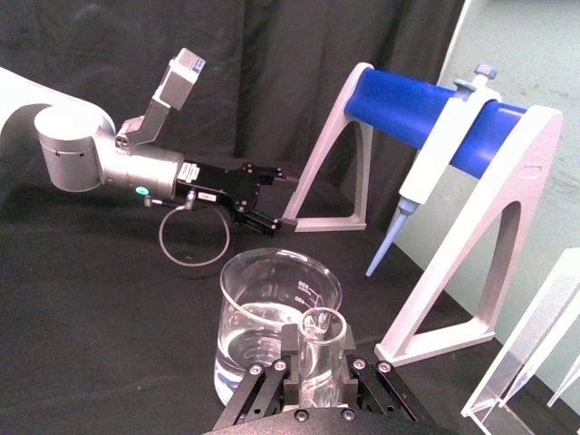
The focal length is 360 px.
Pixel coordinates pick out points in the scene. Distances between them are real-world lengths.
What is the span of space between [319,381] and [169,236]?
0.426m

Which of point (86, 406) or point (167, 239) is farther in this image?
point (167, 239)

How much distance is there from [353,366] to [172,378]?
245mm

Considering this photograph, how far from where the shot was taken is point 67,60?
0.708 meters

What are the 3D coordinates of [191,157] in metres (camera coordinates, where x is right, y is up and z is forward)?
(-0.232, 0.145, 0.847)

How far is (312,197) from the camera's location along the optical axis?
29.95 inches

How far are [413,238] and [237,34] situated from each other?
0.689 metres

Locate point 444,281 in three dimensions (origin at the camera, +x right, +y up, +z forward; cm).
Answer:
(14.9, -6.1, 34.1)

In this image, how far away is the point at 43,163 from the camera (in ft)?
2.121

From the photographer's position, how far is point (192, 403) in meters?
0.307

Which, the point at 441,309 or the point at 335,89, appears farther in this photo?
the point at 335,89

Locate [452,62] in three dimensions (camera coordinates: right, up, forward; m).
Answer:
(0.403, 0.383, 0.873)

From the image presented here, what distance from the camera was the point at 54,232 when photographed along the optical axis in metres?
0.477

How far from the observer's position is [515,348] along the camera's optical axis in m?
0.299

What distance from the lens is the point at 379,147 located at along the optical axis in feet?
3.134

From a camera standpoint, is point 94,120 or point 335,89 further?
point 335,89

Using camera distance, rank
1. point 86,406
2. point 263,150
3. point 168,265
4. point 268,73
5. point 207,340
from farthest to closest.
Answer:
point 263,150 > point 268,73 > point 168,265 > point 207,340 > point 86,406

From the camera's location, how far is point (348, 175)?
3.327ft

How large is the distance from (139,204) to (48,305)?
243mm

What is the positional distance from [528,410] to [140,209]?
1.853ft

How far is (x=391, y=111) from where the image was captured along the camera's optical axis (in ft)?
1.461

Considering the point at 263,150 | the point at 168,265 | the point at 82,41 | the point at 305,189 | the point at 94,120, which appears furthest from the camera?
the point at 263,150

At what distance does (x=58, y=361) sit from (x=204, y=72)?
0.637 m
